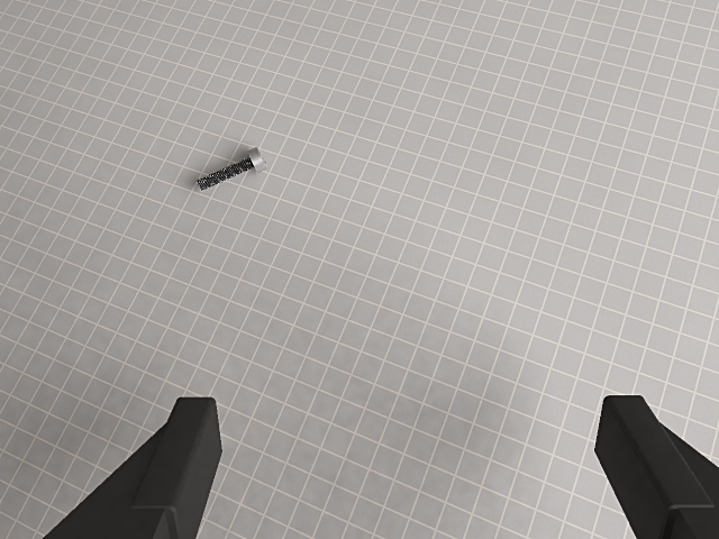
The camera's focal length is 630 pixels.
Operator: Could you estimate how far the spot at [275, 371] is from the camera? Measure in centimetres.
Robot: Roughly 22.2 centimetres.
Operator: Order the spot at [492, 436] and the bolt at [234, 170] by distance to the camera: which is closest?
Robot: I'd say the spot at [492, 436].
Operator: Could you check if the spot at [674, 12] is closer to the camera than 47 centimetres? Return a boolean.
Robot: True
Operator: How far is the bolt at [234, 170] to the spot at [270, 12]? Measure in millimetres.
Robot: About 81 millimetres.
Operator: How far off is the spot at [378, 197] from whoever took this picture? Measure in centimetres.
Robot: About 24.0 centimetres.
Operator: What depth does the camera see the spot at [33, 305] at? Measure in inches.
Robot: Looks like 9.6 inches.
